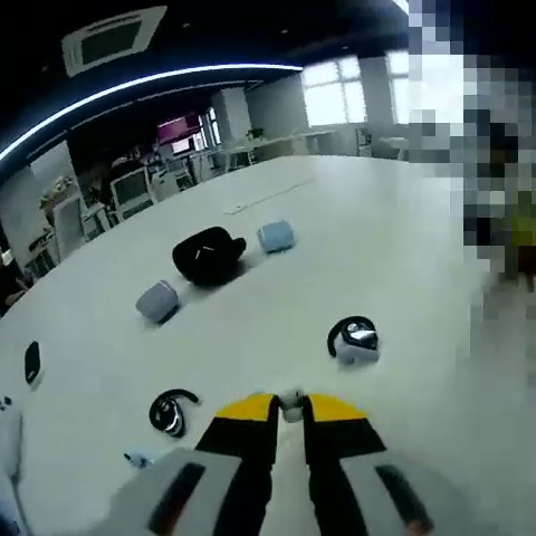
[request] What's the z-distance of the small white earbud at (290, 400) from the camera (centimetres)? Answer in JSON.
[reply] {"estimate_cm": 10.7}
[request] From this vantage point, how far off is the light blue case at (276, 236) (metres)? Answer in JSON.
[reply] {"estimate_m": 0.325}
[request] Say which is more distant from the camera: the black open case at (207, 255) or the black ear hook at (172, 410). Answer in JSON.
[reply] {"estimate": "black open case"}
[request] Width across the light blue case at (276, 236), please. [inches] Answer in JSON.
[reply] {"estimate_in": 2.0}
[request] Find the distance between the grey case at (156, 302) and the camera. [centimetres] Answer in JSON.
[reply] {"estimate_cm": 24.5}
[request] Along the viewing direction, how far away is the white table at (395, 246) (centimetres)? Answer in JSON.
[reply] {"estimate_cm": 29.8}
